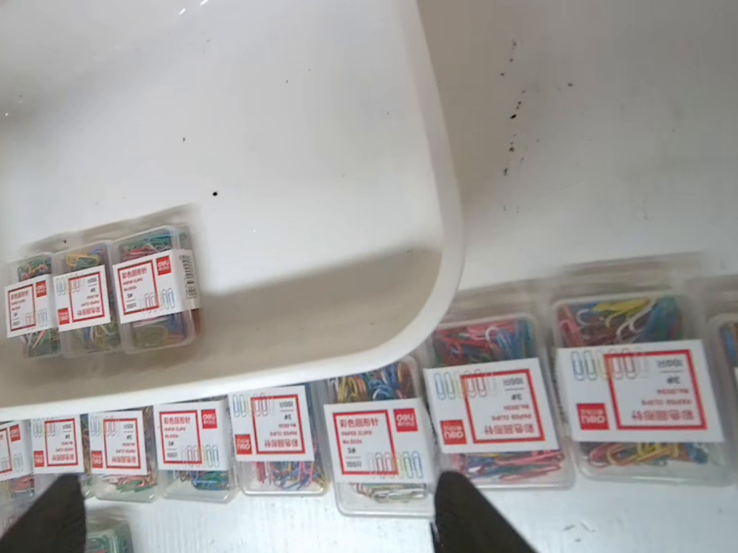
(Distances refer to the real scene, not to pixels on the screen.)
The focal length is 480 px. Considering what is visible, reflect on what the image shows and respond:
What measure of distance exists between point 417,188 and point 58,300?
0.796 ft

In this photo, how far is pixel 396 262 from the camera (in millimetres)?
266

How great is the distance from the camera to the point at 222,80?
0.949 feet

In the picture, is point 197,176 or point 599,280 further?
point 197,176

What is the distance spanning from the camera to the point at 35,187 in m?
0.325

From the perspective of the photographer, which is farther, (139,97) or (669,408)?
(139,97)

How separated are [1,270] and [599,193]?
1.315ft

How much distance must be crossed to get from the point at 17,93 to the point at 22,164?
55mm

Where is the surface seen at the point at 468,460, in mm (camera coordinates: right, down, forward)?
(41, 77, 245)

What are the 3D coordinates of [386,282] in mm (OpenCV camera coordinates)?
(6, 2, 266)

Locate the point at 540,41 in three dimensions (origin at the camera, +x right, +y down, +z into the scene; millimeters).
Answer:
(80, -109, 255)

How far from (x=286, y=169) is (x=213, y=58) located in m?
0.091

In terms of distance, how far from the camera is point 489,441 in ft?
0.776

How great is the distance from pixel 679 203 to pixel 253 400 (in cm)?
21.4

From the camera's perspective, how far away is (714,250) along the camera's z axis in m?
0.241

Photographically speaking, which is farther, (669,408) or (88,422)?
(88,422)

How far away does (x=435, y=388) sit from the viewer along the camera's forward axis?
0.791 feet

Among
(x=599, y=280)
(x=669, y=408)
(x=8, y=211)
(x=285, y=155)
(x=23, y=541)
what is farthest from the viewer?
(x=8, y=211)

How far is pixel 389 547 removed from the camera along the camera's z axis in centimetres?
26.8

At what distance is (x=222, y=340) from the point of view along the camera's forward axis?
0.279m

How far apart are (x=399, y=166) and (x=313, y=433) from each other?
0.139 m

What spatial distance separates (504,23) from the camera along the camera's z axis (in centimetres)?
25.8

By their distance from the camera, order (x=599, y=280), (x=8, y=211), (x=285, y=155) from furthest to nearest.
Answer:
(x=8, y=211) → (x=285, y=155) → (x=599, y=280)
